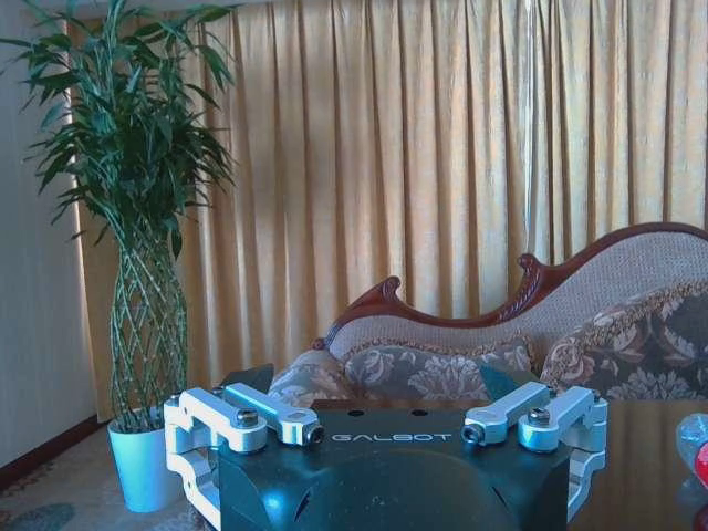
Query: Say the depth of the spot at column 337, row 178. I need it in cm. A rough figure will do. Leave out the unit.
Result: 238
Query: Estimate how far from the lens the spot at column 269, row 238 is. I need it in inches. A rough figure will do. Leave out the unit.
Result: 96
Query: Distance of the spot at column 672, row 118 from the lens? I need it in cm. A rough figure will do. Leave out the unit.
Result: 221
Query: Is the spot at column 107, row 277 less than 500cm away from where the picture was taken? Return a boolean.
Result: True
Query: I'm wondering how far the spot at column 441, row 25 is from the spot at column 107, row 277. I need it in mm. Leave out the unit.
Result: 2307
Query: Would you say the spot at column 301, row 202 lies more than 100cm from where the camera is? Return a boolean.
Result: True
